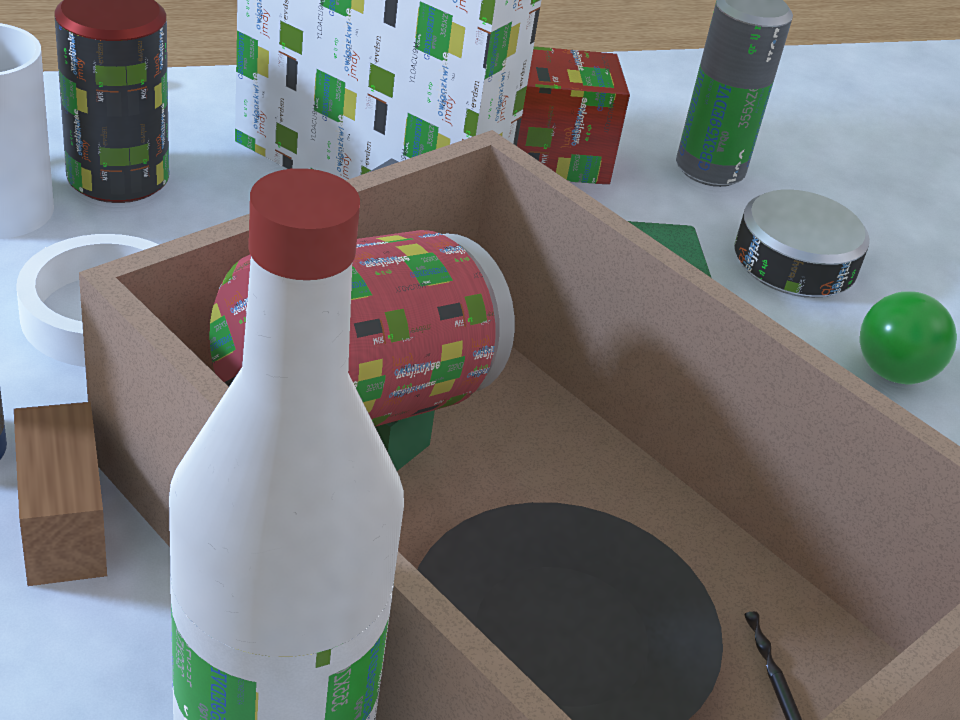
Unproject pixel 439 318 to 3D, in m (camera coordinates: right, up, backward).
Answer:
(-0.019, 0.019, -0.625)

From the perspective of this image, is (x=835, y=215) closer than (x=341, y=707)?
No

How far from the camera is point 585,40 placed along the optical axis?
9.280 ft

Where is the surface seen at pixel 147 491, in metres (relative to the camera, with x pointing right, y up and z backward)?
(-0.161, -0.064, -0.660)

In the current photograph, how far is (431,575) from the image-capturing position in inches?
25.53

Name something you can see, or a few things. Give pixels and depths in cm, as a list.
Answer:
- can (801, 243): 88.6 cm
- block (59, 493): 62.1 cm

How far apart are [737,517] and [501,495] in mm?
126

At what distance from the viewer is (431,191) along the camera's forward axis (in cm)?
75.1

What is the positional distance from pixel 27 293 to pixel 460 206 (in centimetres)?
24.8

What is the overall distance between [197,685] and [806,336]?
0.522 metres

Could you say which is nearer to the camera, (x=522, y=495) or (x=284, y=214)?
(x=284, y=214)

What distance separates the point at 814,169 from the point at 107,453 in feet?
1.956

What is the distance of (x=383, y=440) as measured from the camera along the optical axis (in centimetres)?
69.8

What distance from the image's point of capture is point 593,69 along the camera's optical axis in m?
0.953

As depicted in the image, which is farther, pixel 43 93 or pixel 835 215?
pixel 835 215

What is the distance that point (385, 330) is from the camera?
23.65 inches

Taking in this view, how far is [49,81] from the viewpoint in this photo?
98.8cm

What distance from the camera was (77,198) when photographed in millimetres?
880
